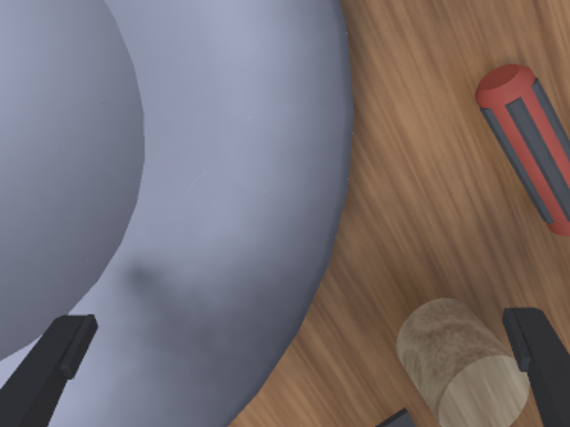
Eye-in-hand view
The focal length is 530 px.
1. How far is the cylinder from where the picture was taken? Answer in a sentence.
In this image, the depth of the cylinder is roughly 16.7 centimeters.
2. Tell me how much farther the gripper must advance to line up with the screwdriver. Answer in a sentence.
In the gripper's forward direction, the gap from the tips to the screwdriver measures 5.3 centimeters.
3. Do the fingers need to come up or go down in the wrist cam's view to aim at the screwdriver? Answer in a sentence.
In image space, the end effector points at the screwdriver after moving up.
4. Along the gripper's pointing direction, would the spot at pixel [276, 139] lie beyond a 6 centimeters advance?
no
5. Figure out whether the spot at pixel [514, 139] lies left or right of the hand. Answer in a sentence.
The side of the gripper that the spot at pixel [514, 139] is on is the right.
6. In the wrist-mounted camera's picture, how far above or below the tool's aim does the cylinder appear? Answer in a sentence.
The gripper's vertical error to the cylinder, expressed in its own frame, is 4.2 centimeters down.
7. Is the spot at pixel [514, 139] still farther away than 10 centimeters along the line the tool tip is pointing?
no
